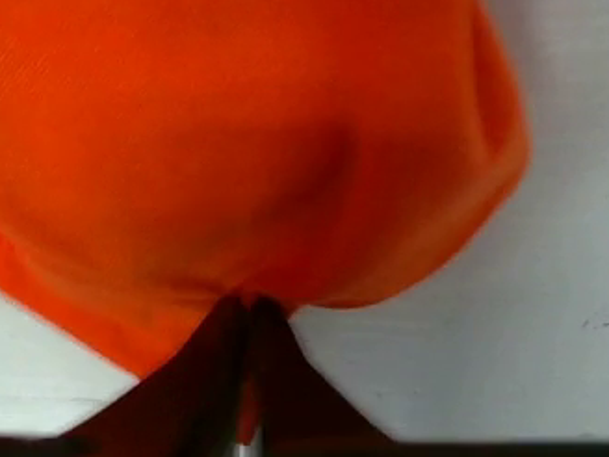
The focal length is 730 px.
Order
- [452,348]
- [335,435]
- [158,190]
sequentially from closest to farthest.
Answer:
[335,435] → [158,190] → [452,348]

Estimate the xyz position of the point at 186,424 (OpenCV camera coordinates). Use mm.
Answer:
(-14, 23, 83)

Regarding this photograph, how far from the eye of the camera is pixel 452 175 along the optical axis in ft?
0.352

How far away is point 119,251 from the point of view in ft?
0.359

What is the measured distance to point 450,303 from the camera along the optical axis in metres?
0.141

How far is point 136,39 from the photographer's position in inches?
3.71

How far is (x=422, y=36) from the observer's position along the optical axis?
97mm

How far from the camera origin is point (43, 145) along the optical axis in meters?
0.099

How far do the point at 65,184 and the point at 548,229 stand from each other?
0.082 m

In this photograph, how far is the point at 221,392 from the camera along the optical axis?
0.317ft

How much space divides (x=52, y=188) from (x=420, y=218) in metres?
0.055

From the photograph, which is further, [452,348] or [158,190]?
[452,348]

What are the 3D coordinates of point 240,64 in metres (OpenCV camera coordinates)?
(-0.008, -0.022, 0.095)

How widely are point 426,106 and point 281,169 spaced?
0.071 feet

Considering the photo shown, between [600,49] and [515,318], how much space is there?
0.053m

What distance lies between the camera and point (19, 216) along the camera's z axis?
4.22 inches

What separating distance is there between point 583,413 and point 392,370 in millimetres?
41

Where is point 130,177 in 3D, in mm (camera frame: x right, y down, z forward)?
(-24, -7, 101)

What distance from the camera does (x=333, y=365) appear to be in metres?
0.153

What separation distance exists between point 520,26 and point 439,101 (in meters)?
0.023

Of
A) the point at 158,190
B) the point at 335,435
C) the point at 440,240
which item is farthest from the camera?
the point at 440,240

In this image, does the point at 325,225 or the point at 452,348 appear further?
the point at 452,348

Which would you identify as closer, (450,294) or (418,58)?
(418,58)
